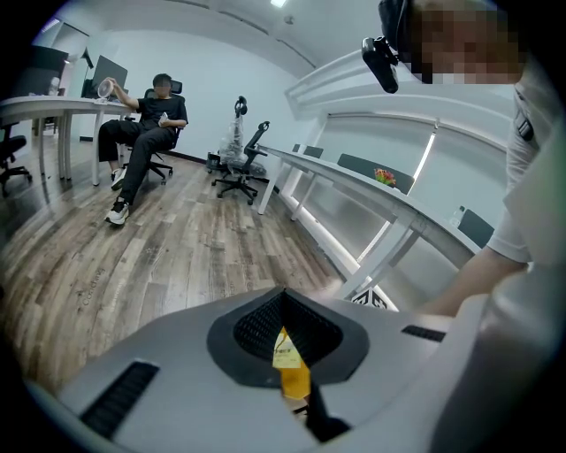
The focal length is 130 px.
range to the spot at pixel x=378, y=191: 45.5 cm
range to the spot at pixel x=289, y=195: 268.5 cm
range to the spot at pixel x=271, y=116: 233.5 cm
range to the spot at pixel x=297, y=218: 197.3 cm
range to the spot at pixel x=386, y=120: 111.0 cm
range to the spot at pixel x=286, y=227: 154.0 cm
